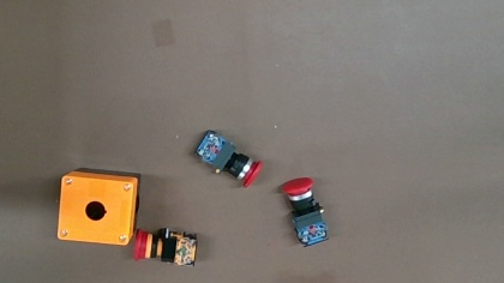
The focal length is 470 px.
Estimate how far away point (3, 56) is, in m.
0.548
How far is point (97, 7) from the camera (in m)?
0.549
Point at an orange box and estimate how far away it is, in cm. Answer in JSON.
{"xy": [100, 200], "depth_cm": 50.9}
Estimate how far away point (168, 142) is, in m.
0.570
